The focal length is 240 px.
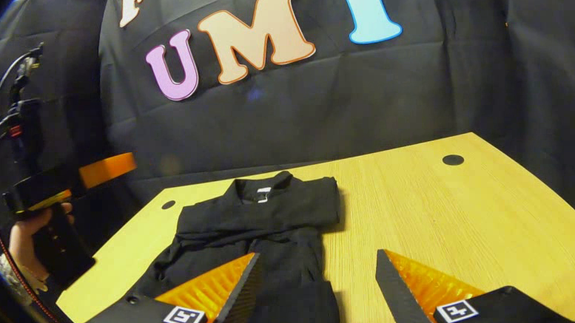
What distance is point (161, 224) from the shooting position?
57.4 cm

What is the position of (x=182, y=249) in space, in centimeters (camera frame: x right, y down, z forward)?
(-20.3, 18.5, 40.4)

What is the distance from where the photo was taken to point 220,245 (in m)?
0.397

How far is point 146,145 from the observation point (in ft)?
3.335

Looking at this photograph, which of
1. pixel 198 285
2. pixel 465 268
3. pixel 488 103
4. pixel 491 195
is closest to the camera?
pixel 198 285

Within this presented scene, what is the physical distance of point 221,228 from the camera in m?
0.398

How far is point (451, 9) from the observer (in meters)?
0.480

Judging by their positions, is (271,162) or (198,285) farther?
(271,162)

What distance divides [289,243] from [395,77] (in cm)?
60.0

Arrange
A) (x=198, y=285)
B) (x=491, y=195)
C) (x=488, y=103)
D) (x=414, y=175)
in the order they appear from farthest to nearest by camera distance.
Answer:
(x=488, y=103) > (x=414, y=175) > (x=491, y=195) > (x=198, y=285)

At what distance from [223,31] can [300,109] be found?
0.419m

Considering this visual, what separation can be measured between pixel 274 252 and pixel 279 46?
662 millimetres

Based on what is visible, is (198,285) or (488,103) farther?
(488,103)

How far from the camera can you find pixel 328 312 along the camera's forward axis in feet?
0.725

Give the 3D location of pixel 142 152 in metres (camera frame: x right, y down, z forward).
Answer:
(-0.710, -0.055, 1.039)

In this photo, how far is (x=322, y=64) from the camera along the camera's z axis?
2.245 feet

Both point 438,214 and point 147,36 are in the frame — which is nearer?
point 438,214

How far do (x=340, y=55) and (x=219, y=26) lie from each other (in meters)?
0.434

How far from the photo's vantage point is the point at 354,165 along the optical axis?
1.978 feet

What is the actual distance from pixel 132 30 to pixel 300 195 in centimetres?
112.4

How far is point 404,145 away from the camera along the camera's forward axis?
71.1cm

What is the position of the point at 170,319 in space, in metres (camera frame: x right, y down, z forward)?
(-0.045, 0.065, 0.063)

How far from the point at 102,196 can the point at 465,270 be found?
57.29 inches
